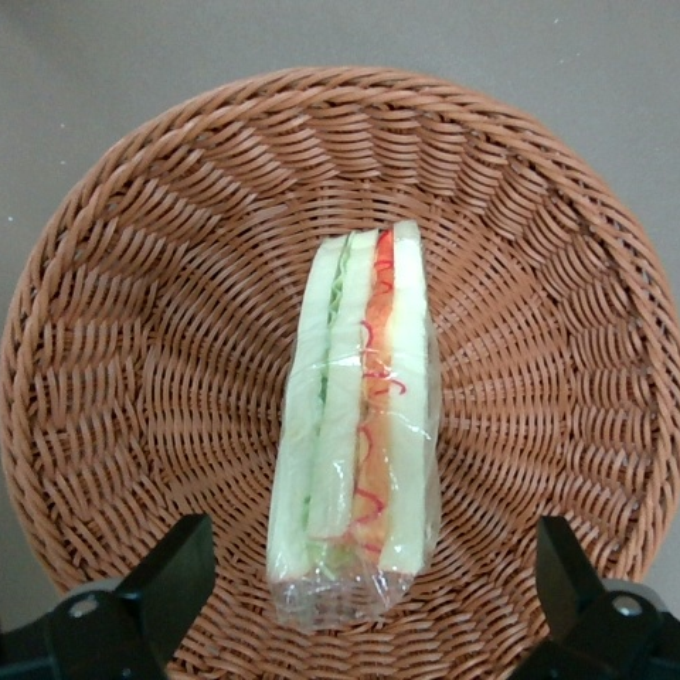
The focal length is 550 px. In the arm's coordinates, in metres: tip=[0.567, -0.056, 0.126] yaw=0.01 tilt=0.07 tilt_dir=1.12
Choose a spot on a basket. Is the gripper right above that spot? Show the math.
Basket: pixel (558, 325)
Where the gripper would land: (379, 523)
Error right in the image ≈ 0.086 m
Error up in the image ≈ 0.051 m
Image right, in the arm's axes = (cos(yaw), sin(yaw)) = (cos(0.01), sin(0.01)) = (1.000, 0.010)
Image up, in the arm's axes = (-sin(yaw), cos(yaw)) = (-0.010, 1.000)
Move = error right · image right + error up · image up = 0.086 · (1.000, 0.010) + 0.051 · (-0.010, 1.000) = (0.085, 0.052) m
Target = tip + move = (0.567, -0.056) + (0.085, 0.052) = (0.652, -0.004) m
Distance to move = √(0.085² + 0.052²) = 0.100 m
Lined up (within 0.02 m)? 0.100 ≥ 0.02, so no
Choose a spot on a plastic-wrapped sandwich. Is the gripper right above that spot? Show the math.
Plastic-wrapped sandwich: pixel (359, 452)
Where the gripper would land: (379, 523)
Error right in the image ≈ -0.006 m
Error up in the image ≈ 0.018 m
Image right, in the arm's axes = (cos(yaw), sin(yaw)) = (cos(0.01), sin(0.01)) = (1.000, 0.010)
Image up, in the arm's axes = (-sin(yaw), cos(yaw)) = (-0.010, 1.000)
Move = error right · image right + error up · image up = -0.006 · (1.000, 0.010) + 0.018 · (-0.010, 1.000) = (-0.006, 0.018) m
Target = tip + move = (0.567, -0.056) + (-0.006, 0.018) = (0.561, -0.038) m
Distance to move = √((-0.006)² + 0.018²) = 0.019 m
Lined up (within 0.02 m)? 0.019 < 0.02, so yes
